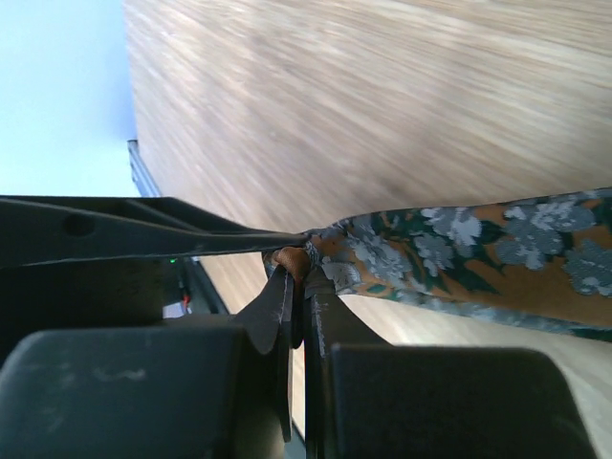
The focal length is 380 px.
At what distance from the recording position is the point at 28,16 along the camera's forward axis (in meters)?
0.48

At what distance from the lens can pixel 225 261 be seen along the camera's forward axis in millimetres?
346

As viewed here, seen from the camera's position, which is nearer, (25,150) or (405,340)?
(405,340)

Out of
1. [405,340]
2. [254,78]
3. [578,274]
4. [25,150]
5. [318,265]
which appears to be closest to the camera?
[578,274]

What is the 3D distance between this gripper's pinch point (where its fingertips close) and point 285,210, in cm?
8.1

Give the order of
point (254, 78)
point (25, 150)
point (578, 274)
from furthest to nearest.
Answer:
point (25, 150), point (254, 78), point (578, 274)

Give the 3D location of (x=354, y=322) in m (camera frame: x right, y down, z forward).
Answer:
(0.011, 0.022, 0.089)

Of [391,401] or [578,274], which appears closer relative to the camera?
[391,401]

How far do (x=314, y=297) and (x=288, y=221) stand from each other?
0.401 feet

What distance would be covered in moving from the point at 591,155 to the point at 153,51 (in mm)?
421

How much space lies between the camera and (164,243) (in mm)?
132

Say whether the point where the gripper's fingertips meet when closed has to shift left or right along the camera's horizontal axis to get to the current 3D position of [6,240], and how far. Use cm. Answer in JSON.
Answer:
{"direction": "left", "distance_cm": 8.8}

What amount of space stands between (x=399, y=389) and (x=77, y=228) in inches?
4.89

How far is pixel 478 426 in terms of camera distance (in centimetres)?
3.0

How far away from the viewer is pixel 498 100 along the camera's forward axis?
0.10 metres

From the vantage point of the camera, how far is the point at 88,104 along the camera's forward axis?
568 mm

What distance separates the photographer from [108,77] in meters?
0.56

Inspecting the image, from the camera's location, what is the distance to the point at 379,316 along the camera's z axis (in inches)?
6.76

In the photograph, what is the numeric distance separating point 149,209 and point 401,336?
12.0 cm

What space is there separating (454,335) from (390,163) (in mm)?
68

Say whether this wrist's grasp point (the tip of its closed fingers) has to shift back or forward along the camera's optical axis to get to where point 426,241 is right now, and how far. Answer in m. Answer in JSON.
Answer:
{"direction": "back", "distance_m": 0.028}

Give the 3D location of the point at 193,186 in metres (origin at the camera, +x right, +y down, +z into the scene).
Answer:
(-0.114, -0.042, 0.376)

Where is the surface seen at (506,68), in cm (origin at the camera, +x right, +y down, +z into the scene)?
(5.4, -4.4, 10.1)

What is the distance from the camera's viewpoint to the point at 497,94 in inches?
4.10

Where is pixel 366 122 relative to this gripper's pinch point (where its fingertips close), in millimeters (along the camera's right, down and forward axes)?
(27, -61, 1)

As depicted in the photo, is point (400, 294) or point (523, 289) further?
point (400, 294)

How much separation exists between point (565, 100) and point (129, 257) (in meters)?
0.14
